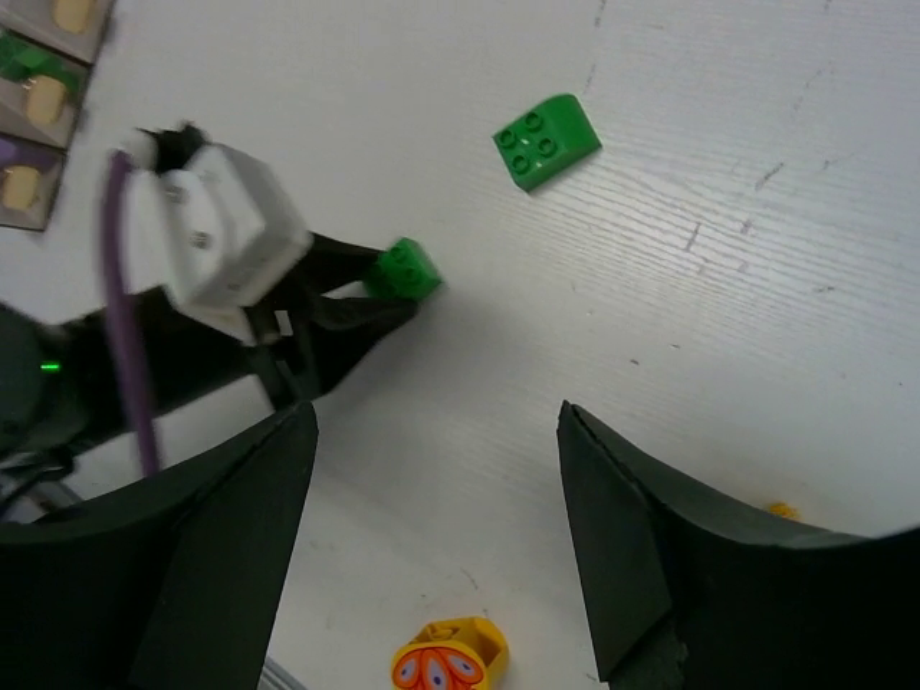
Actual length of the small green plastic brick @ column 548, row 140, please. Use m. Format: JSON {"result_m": 0.05}
